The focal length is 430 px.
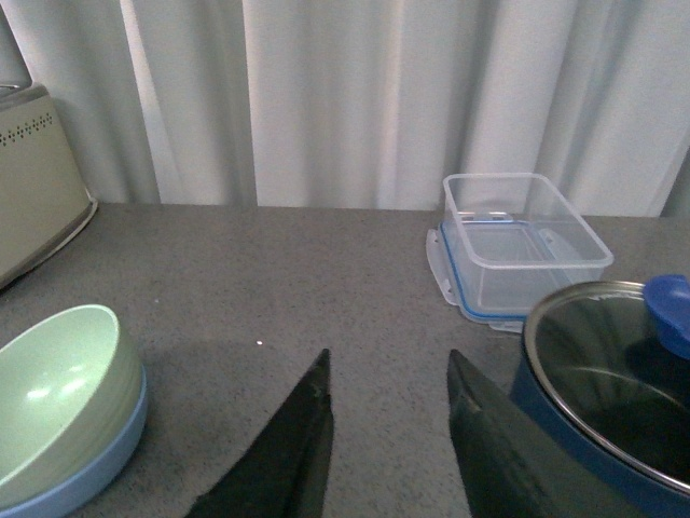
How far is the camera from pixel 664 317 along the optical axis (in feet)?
0.76

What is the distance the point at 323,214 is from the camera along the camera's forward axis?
635mm

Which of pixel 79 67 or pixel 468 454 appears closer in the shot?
pixel 468 454

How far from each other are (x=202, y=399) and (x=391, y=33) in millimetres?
454

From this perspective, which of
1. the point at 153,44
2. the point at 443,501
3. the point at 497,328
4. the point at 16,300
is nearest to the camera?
the point at 443,501

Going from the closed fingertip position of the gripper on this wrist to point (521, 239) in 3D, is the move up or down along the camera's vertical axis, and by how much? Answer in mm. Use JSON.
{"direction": "up", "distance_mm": 56}

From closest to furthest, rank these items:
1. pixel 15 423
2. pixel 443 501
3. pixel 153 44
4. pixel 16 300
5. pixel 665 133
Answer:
pixel 443 501, pixel 15 423, pixel 16 300, pixel 153 44, pixel 665 133

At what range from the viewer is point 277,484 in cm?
6.2

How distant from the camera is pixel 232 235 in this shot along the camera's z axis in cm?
58.2

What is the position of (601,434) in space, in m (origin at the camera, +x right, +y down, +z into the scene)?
(0.130, 0.087, 0.216)

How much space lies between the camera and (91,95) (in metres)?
0.57

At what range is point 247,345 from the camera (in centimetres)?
40.4

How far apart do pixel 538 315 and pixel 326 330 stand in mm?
200

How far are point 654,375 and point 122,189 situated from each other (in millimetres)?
688

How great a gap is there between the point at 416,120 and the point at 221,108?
0.26 m

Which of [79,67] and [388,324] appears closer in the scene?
[388,324]

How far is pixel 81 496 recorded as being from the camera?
252 millimetres

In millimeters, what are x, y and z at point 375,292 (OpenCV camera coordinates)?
(33, 32, 472)

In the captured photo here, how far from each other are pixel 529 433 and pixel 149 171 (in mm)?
680

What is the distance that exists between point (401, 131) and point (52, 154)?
442mm

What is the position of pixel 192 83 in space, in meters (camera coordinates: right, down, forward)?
(-0.196, -0.231, 0.546)

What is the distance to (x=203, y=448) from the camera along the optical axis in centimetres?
31.3

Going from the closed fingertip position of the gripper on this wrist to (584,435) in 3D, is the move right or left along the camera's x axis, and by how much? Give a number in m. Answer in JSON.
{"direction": "right", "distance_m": 0.117}

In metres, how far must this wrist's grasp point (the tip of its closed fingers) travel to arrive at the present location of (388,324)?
0.33

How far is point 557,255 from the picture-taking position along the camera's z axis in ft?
1.59

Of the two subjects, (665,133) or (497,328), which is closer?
(497,328)

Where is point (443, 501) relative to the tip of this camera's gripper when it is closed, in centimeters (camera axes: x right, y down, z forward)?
(5.6, 13.2, 17.8)
